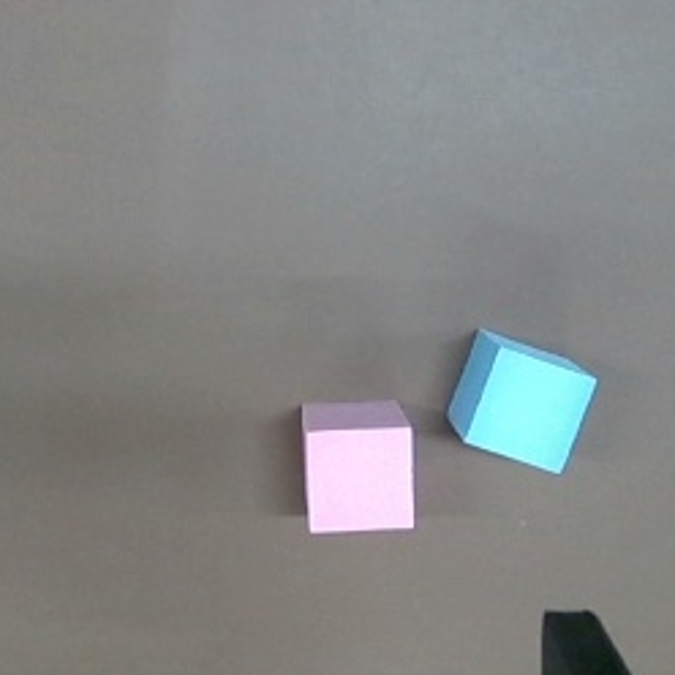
Is the light blue block at (523, 396)'s center x pixel coordinate greater than the pink block at (355, 442)'s? yes
If the photo is flipped horizontally, on which side of the pink block at (355, 442) would the light blue block at (523, 396) appear: right or left? left
